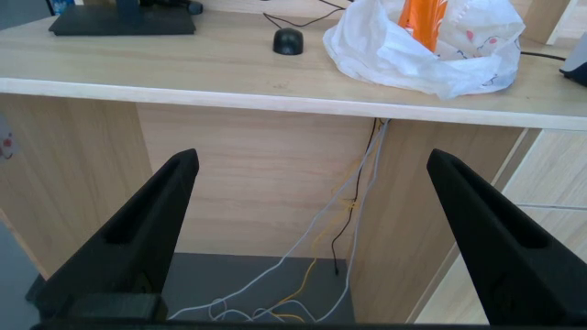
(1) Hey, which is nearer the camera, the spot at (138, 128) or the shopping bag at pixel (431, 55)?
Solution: the shopping bag at pixel (431, 55)
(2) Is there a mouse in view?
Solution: yes
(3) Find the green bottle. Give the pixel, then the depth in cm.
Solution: I can't see the green bottle here.
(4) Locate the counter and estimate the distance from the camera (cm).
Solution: (183, 87), 37.6 centimetres
